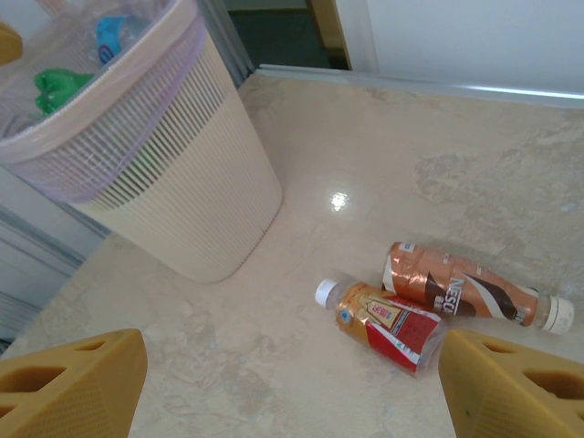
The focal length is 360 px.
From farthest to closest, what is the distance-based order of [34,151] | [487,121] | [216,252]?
[487,121], [216,252], [34,151]

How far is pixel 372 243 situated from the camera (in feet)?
1.49

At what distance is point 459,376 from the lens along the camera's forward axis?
3.32 inches

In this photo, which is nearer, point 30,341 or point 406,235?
point 406,235

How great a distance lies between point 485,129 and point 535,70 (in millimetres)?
159

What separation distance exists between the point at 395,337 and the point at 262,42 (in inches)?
106.98

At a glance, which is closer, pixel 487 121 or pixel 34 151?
pixel 34 151

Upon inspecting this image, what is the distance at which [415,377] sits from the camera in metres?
0.33

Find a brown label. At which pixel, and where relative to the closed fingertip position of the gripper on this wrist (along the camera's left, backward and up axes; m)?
(456, 292), offset (-0.155, -0.240, -0.037)

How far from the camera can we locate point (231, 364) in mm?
427

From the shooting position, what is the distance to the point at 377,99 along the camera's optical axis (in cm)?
60.6

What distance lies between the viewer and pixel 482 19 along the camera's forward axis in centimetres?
53.8

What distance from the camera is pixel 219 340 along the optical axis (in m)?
0.45

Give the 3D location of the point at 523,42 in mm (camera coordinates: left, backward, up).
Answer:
(-346, -527, 258)

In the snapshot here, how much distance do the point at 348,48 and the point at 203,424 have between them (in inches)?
27.45

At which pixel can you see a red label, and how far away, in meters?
[392, 327], 0.329 meters

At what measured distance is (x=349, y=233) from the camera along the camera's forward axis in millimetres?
475

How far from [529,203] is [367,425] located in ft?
0.99

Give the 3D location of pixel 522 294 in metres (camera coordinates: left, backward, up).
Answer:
(-0.212, -0.325, -0.071)
